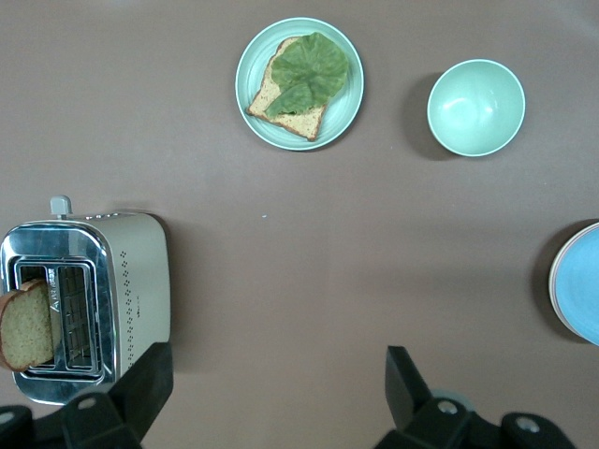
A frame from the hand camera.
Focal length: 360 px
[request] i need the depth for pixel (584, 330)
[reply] 22.0 inches or so.
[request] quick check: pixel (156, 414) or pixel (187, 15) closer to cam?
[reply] Should be pixel (156, 414).
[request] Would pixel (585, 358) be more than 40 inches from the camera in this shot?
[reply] no
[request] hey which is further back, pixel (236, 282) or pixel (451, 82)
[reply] Pixel (236, 282) sits farther back.
